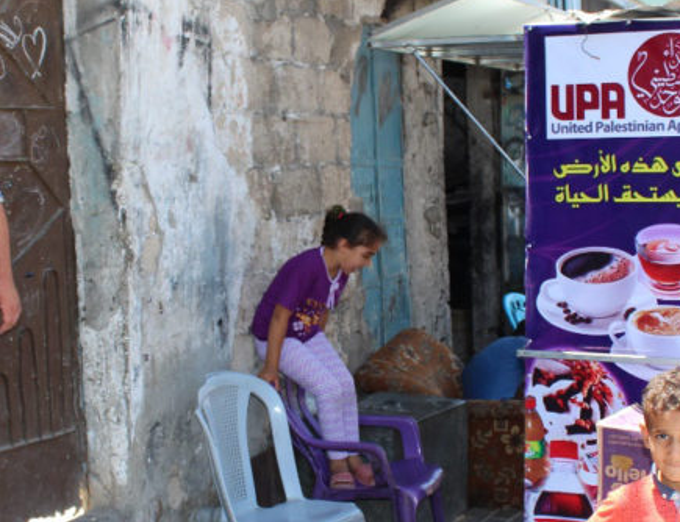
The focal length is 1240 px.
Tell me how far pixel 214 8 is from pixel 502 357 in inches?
103

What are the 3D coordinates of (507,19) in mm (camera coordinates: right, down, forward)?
(759, -1098, 5732)

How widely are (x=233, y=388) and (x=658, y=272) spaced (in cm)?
170

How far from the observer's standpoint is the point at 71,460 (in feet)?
15.6

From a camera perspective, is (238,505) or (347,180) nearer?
(238,505)

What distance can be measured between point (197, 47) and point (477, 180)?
4.60 metres

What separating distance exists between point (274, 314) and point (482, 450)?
1.79 meters

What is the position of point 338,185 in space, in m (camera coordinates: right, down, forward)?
(-0.01, -0.39, 6.48)

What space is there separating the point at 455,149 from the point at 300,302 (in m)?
4.64

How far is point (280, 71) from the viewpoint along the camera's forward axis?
5886 millimetres

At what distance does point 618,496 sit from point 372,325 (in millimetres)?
3918

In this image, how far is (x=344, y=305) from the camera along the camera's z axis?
655 centimetres

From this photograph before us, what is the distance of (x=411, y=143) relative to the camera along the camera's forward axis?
7.52m

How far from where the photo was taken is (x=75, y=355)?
15.6 ft

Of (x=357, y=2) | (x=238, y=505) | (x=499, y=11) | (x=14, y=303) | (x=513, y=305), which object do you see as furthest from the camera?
(x=513, y=305)

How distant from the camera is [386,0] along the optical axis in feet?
23.6

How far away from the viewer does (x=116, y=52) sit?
4.67 meters

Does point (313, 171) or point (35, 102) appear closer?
point (35, 102)

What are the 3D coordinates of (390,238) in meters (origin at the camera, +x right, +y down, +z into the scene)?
(0.29, -0.13, 7.28)

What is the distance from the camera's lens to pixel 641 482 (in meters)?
3.05

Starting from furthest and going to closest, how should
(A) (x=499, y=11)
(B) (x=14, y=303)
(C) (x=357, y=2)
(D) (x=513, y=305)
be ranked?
(D) (x=513, y=305), (C) (x=357, y=2), (A) (x=499, y=11), (B) (x=14, y=303)

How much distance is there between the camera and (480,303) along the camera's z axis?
964 centimetres

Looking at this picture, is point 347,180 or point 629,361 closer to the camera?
point 629,361
